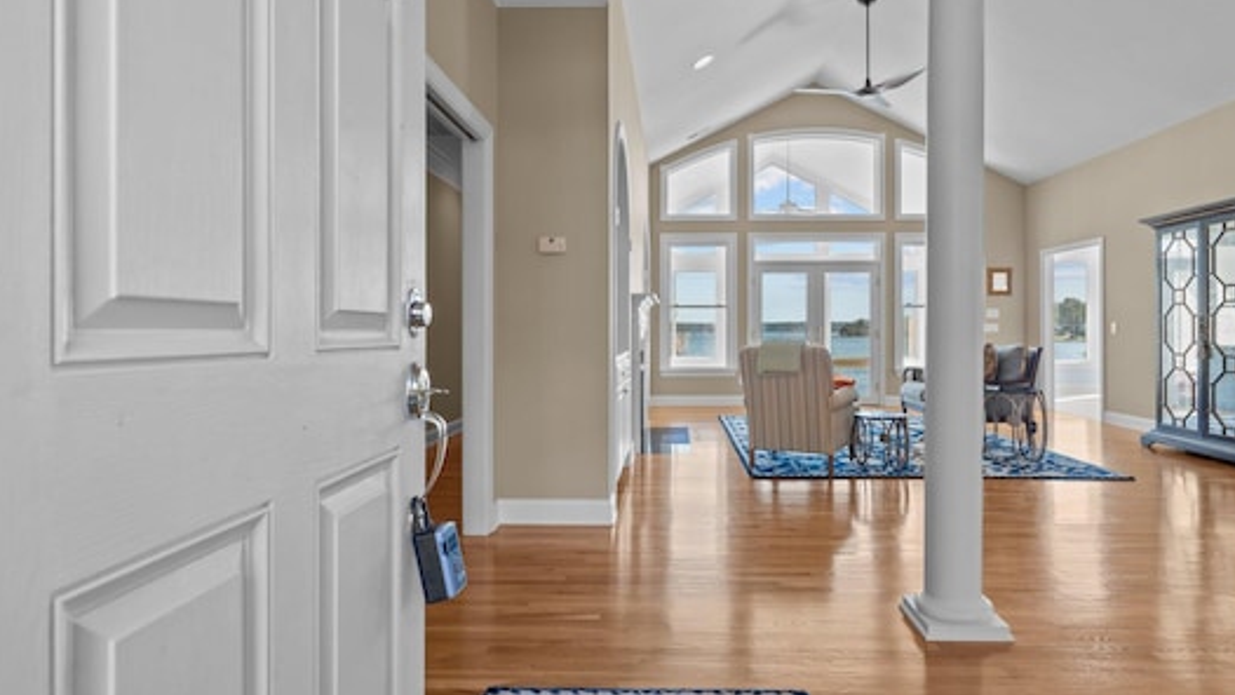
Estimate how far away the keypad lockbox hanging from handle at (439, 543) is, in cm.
118.3
